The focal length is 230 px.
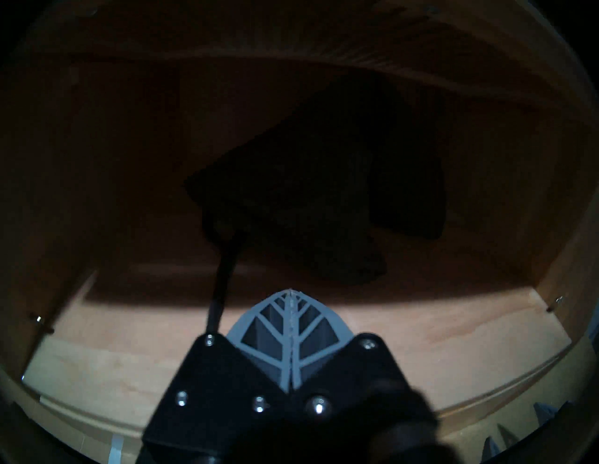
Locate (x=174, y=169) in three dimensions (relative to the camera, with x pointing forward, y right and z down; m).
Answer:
(0.314, -0.175, -0.089)

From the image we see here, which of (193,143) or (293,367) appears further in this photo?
(193,143)

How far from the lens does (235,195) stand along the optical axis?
6.30 inches

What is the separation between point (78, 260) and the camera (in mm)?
139

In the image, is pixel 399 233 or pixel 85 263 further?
pixel 399 233

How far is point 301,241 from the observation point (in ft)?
0.481

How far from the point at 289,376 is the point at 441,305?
0.131 meters

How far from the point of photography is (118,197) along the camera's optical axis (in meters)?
0.191

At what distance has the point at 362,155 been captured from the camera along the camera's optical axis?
0.558ft

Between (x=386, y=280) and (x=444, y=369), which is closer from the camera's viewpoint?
(x=444, y=369)

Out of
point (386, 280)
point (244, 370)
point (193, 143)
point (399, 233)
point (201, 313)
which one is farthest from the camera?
point (193, 143)

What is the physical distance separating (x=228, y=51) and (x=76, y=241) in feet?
0.654

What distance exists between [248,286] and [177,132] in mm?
292

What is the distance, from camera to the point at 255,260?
0.562 ft

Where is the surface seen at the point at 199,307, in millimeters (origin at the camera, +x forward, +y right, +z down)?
(133, -59, 46)

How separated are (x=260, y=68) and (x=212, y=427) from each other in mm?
379

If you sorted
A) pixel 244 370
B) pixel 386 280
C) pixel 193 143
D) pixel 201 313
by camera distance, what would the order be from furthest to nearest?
1. pixel 193 143
2. pixel 386 280
3. pixel 201 313
4. pixel 244 370

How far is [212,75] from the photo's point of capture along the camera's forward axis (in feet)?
0.989

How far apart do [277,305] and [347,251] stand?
0.209ft

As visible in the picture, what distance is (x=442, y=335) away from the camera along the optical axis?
0.421ft

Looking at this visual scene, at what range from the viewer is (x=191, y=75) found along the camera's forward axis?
0.299m

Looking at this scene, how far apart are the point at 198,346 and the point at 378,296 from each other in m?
0.119

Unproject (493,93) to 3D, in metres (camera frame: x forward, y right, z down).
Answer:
(0.174, 0.189, -0.132)
